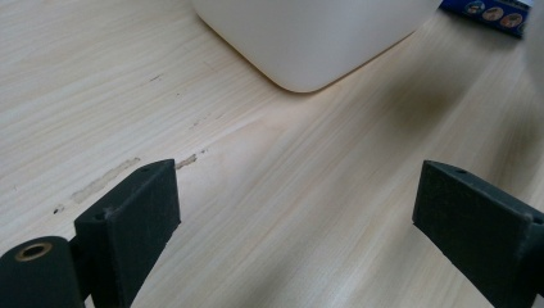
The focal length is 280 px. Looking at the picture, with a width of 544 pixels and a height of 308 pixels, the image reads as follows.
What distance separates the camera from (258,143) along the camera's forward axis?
0.692 feet

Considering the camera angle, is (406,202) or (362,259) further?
(406,202)

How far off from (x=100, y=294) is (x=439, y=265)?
0.193m

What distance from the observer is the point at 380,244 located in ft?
0.598

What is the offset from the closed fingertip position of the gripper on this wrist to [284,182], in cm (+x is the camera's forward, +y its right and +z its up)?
(8.3, -0.1, -1.3)

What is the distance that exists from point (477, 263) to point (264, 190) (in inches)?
5.19

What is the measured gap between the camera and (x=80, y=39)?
24.2 centimetres

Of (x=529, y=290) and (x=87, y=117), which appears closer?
(x=529, y=290)

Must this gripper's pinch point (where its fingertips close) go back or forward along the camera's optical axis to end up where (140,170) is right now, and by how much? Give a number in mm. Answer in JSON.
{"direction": "back", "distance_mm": 29}

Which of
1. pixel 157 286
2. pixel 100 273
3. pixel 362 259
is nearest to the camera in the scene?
pixel 100 273

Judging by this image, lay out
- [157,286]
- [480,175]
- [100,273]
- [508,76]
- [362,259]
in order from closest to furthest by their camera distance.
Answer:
1. [100,273]
2. [157,286]
3. [362,259]
4. [480,175]
5. [508,76]

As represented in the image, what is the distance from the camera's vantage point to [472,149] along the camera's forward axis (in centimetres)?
24.1

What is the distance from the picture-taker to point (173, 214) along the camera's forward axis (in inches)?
3.66

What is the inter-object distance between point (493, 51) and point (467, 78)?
8.0 centimetres

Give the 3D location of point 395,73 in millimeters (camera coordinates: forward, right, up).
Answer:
(281, 126, 82)

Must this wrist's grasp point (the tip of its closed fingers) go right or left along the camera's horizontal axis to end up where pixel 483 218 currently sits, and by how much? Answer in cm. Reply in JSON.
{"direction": "right", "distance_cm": 4.4}

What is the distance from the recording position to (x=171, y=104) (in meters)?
0.218

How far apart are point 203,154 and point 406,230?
0.150m

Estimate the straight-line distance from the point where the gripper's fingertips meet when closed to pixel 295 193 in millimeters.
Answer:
83

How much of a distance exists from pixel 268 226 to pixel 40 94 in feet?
0.640

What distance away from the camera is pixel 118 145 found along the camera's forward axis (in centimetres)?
19.2

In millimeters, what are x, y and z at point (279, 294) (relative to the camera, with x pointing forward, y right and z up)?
(157, 4, -80)

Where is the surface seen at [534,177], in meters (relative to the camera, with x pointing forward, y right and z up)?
(0.234, 0.222, -0.020)

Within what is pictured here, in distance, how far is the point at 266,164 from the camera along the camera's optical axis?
202 mm

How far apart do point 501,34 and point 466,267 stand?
417 mm

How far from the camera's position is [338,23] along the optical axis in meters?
0.191

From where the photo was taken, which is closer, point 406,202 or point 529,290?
point 529,290
